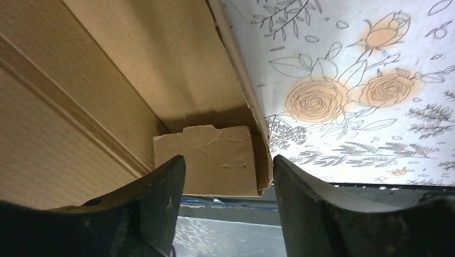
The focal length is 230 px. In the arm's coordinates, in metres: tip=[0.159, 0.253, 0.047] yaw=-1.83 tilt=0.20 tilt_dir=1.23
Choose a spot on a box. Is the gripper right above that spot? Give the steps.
Box: at (124, 72)
Spot straight below the gripper: (234, 137)
Gap right in the image ~ -0.082 m
Gap up in the image ~ 0.029 m
Image right, in the arm's axes = (cos(yaw), sin(yaw)) = (cos(-1.83), sin(-1.83)) = (-0.256, -0.967)
Image up, in the arm's axes = (-sin(yaw), cos(yaw)) = (0.967, -0.256)
Move = gap right * image right + gap up * image up = -0.082 * (-0.256, -0.967) + 0.029 * (0.967, -0.256) = (0.049, 0.072) m
Goal = tip + move = (0.159, 0.253) + (0.049, 0.072) = (0.208, 0.325) m
Length of the move = sqrt(0.049**2 + 0.072**2) = 0.087 m
Lined up (within 0.02 m)? 0.087 >= 0.02, so no
